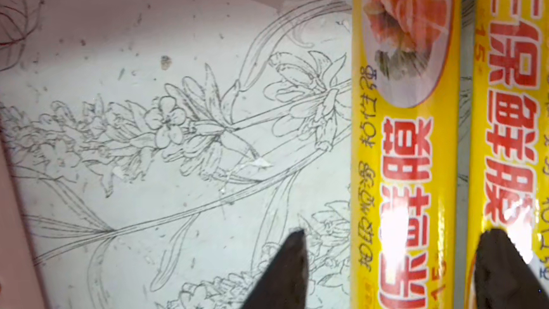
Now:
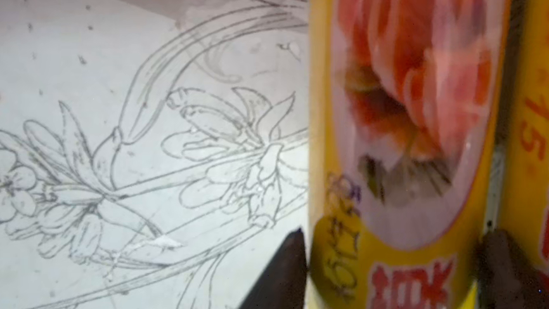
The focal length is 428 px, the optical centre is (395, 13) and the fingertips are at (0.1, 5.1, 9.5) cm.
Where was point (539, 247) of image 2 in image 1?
[486, 115]
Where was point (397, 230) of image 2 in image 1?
[396, 94]
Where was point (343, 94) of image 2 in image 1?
[367, 18]
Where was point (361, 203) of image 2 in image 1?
[377, 80]
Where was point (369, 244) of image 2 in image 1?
[382, 105]
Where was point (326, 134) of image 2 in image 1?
[360, 47]
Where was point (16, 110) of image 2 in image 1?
[179, 70]
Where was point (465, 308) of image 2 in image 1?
[444, 163]
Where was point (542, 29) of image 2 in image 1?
out of view
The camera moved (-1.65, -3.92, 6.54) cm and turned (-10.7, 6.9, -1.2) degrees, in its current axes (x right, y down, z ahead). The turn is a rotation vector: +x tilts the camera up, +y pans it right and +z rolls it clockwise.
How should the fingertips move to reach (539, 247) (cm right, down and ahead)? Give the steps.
In image 1: (486, 115)
Lens distortion: small
With the camera's turn undone = (486, 115) rotated by (10.7, -6.9, 1.2) degrees = (430, 33)
Parallax in y = 33 − 247 = -214 px
Pixels from centre = 33 − 13 = 20 px
Depth = (focal length × move down − pixels from centre × move ahead) ÷ parallax = (428 × (-3.92) − 20 × 6.54) ÷ (-214) = (-1677.76 − 130.8) ÷ (-214) = -1808.56 ÷ (-214) = 8.5 cm
Right of the camera ≈ 2.9 cm
Down from the camera ≈ 4.3 cm
Offset = (right, down, depth) − fingertips = (2.9, 4.3, 8.5) − (0.1, 5.1, 9.5) = (2.8, -0.8, -1.0) cm
Would the fingertips close on that exact spot? maybe
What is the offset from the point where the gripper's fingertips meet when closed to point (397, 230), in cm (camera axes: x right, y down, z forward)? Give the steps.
In image 1: (396, 94)
Lens distortion: small
With the camera's turn undone = (396, 94) rotated by (10.7, -6.9, 1.2) degrees = (344, 13)
Parallax in y = 13 − 230 = -217 px
Pixels from centre = 13 − 13 = 0 px
Depth = (focal length × move down − pixels from centre × move ahead) ÷ parallax = (428 × (-3.92) − 0 × 6.54) ÷ (-217) = (-1677.76 − 0) ÷ (-217) = -1677.76 ÷ (-217) = 7.7 cm
Right of the camera ≈ 0.0 cm
Down from the camera ≈ 3.7 cm
Offset = (right, down, depth) − fingertips = (0.0, 3.7, 7.7) − (0.1, 5.1, 9.5) = (-0.1, -1.4, -1.8) cm
Would the fingertips close on that exact spot? no
